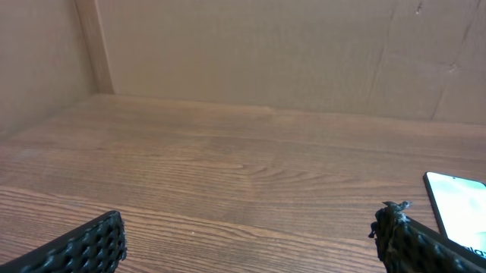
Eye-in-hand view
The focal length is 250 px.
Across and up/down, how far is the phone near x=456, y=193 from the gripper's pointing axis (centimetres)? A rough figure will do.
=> Move 30 cm right and 15 cm down.
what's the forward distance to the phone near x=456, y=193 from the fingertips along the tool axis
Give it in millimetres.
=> About 199 mm, forward only.
